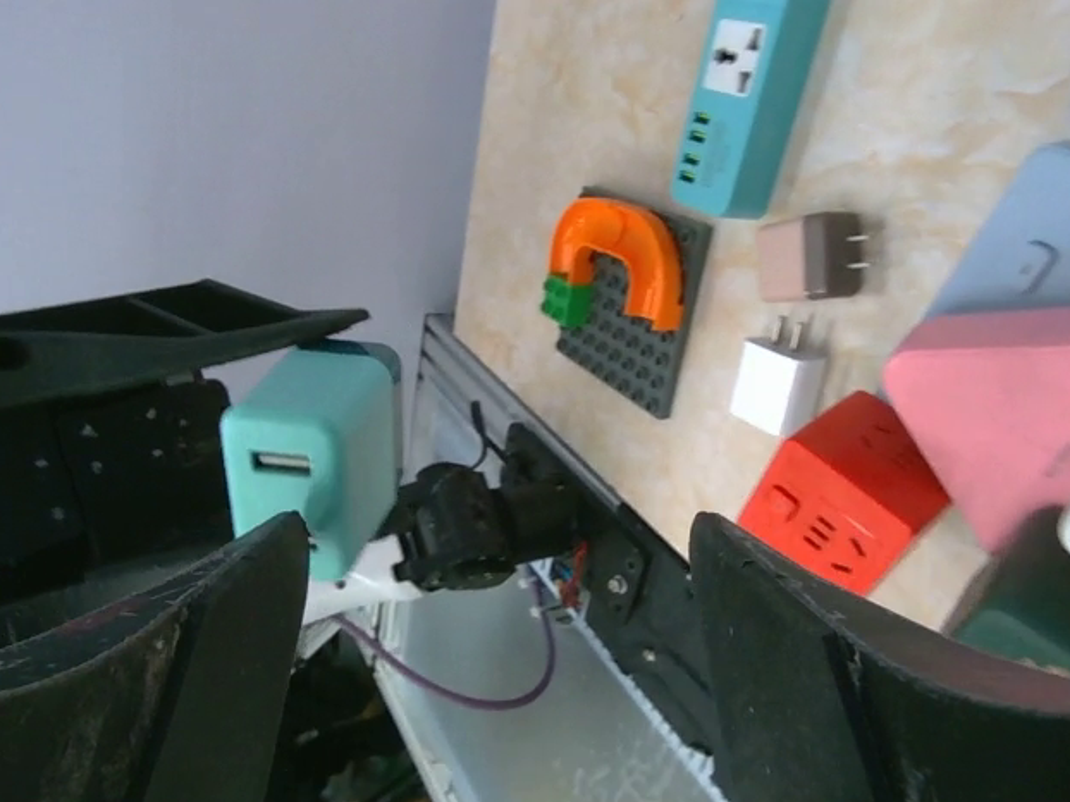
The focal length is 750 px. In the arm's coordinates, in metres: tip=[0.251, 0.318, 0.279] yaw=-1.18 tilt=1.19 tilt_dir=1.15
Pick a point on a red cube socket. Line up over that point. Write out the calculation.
Red cube socket: at (847, 498)
Going straight down, the gripper lands at: (1015, 443)
Error right in the image ≈ -0.045 m
Error up in the image ≈ -0.026 m
Image right, in the arm's axes = (cos(yaw), sin(yaw)) = (cos(-1.18), sin(-1.18)) = (0.381, -0.925)
Image up, in the arm's axes = (-sin(yaw), cos(yaw)) = (0.925, 0.381)
Move = error right × image right + error up × image up = -0.045 × (0.381, -0.925) + (-0.026) × (0.925, 0.381) = (-0.041, 0.032) m
Goal = tip + move = (0.251, 0.318) + (-0.041, 0.032) = (0.210, 0.350) m
Length of the move = √((-0.041)² + 0.032²) = 0.052 m
Lined up before the move (within 0.02 m)? 0.052 ≥ 0.02, so no
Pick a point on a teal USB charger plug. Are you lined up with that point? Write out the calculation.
Teal USB charger plug: at (761, 43)
Going straight down, the gripper lands at: (1015, 443)
Error right in the image ≈ -0.143 m
Error up in the image ≈ 0.176 m
Image right, in the arm's axes = (cos(yaw), sin(yaw)) = (cos(-1.18), sin(-1.18)) = (0.381, -0.925)
Image up, in the arm's axes = (-sin(yaw), cos(yaw)) = (0.925, 0.381)
Move = error right × image right + error up × image up = -0.143 × (0.381, -0.925) + 0.176 × (0.925, 0.381) = (0.108, 0.199) m
Goal = tip + move = (0.251, 0.318) + (0.108, 0.199) = (0.359, 0.517) m
Length of the move = √(0.108² + 0.199²) = 0.226 m
Lined up (within 0.02 m)? 0.226 ≥ 0.02, so no
